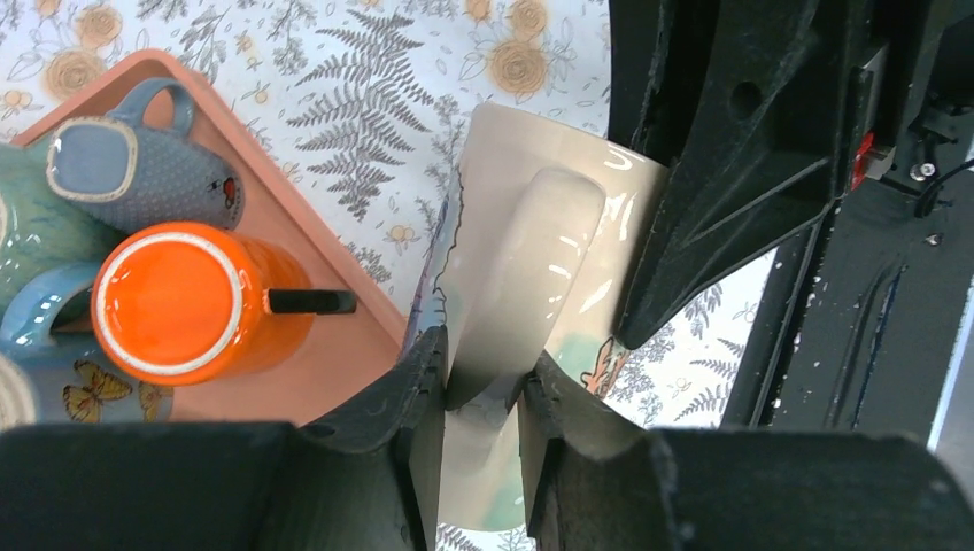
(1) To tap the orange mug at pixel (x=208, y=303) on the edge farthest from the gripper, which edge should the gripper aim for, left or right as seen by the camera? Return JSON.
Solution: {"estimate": "left"}
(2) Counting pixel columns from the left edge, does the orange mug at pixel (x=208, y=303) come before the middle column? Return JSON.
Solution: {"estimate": "yes"}
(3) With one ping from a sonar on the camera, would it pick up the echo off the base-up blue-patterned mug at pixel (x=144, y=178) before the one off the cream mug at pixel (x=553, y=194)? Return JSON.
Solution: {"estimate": "no"}
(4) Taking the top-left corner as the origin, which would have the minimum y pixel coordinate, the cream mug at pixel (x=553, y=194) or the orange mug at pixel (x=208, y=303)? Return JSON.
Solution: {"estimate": "the cream mug"}
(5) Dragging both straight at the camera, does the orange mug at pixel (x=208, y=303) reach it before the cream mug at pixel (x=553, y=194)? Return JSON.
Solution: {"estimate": "no"}
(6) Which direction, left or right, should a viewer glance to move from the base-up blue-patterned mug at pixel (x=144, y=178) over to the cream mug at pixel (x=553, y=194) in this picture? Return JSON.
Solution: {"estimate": "right"}
